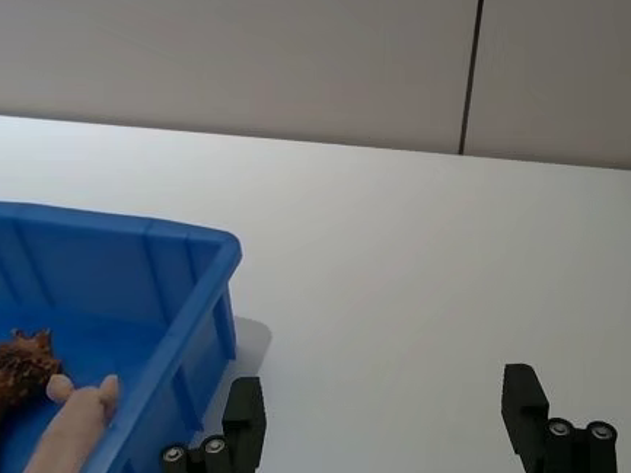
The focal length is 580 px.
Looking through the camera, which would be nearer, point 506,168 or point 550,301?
point 550,301

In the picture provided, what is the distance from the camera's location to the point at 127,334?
343 mm

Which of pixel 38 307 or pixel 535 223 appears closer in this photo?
pixel 38 307

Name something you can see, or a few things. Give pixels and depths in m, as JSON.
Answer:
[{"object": "box", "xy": [200, 315], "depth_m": 0.259}]

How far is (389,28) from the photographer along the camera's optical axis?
18.14 inches

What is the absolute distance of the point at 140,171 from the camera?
1.595 ft

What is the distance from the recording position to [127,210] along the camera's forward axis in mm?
444

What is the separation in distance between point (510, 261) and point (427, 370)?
11.3cm

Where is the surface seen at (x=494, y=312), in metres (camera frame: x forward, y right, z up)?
(0.351, 0.113, -0.048)

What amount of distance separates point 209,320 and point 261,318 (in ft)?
0.231

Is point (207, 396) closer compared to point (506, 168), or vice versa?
point (207, 396)

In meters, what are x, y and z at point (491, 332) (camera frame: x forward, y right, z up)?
(0.339, 0.107, -0.058)

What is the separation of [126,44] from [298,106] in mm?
160

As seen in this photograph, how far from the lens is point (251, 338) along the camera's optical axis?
1.120 feet

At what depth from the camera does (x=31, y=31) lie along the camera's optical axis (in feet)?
1.749

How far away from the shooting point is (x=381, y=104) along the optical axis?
0.502m

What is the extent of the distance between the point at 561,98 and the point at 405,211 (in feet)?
0.554

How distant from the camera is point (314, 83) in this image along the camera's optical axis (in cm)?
50.5
